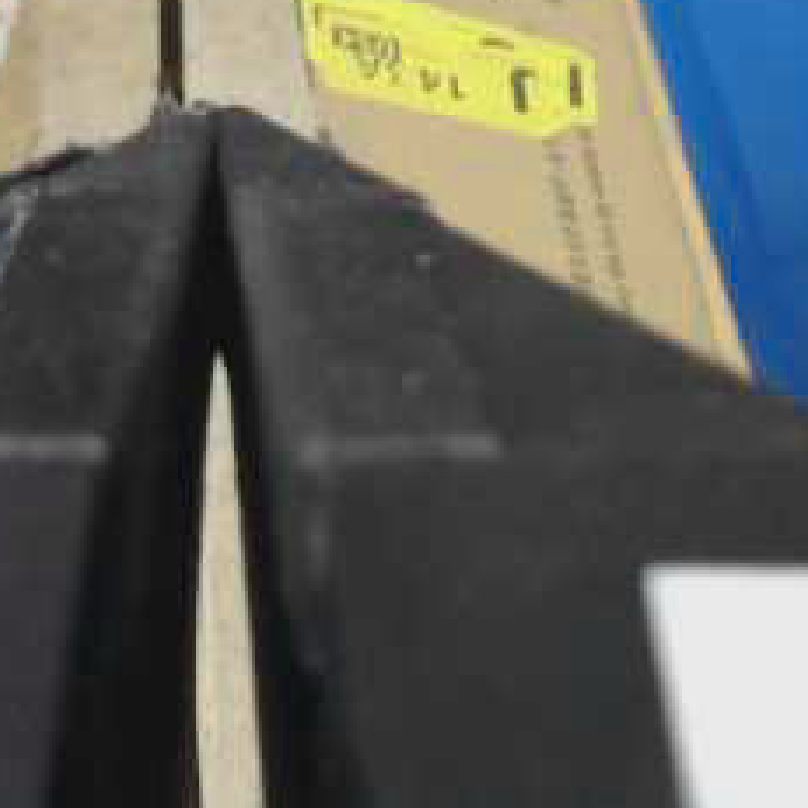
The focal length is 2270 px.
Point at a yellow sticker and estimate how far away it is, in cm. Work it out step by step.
Location: (393, 50)
Endpoints: (304, 30), (597, 98)
Apparent span = sqrt((597 - 304)^2 + (98 - 30)^2) = 301 px
Real span: about 6.1 cm
Depth = focal length * real span / apparent span = 2270 * 6.1 / 301 = 46.0 cm
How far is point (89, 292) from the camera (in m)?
0.115
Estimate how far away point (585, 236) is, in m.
0.419
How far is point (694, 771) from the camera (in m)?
0.079
